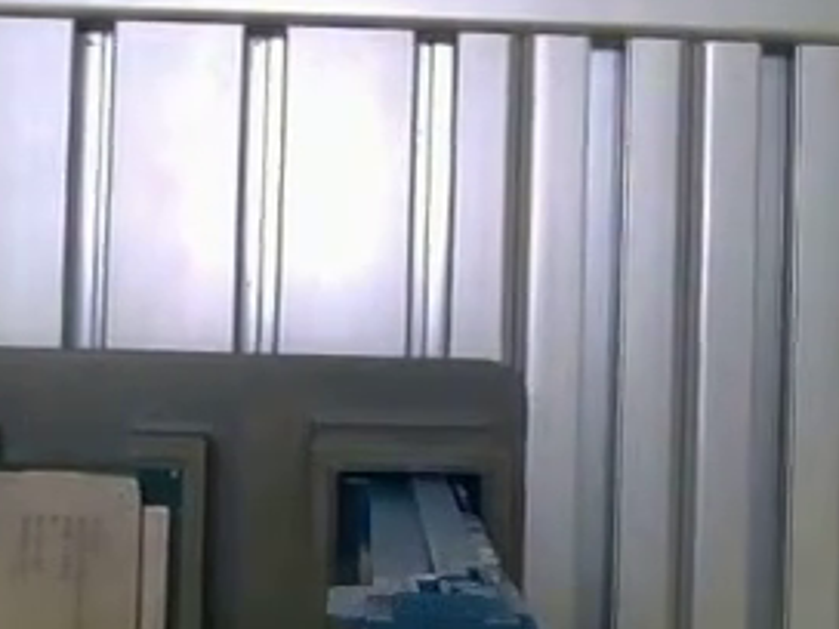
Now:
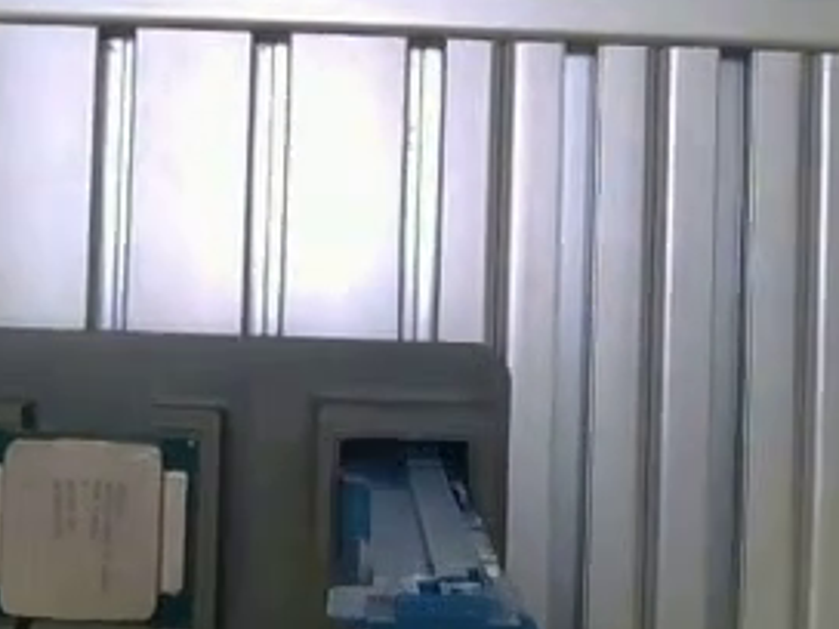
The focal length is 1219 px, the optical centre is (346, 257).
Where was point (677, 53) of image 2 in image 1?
[713, 48]
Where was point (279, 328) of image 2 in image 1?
[274, 345]
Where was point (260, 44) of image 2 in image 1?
[253, 38]
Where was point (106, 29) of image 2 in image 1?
[83, 21]
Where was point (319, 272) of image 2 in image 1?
[317, 283]
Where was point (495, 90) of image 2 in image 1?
[512, 88]
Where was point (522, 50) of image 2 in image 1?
[543, 44]
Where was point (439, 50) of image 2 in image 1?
[450, 44]
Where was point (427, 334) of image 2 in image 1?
[437, 350]
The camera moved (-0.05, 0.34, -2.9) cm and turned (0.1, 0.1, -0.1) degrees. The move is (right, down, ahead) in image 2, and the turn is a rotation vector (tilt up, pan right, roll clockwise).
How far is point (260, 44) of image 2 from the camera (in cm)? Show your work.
In image 1: (253, 38)
Lens distortion: small
Corrected for the turn = (253, 38) rotated by (-0.1, -0.1, 0.1) degrees = (251, 40)
Shift in x = 251 - 260 = -9 px, too small to triangulate
Estimated depth ≈ 31.1 cm
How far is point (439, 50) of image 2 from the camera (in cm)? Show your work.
In image 1: (450, 44)
Lens distortion: small
Corrected for the turn = (450, 44) rotated by (-0.1, -0.1, 0.1) degrees = (448, 46)
Shift in x = 448 - 439 = 9 px, too small to triangulate
Estimated depth ≈ 31.2 cm
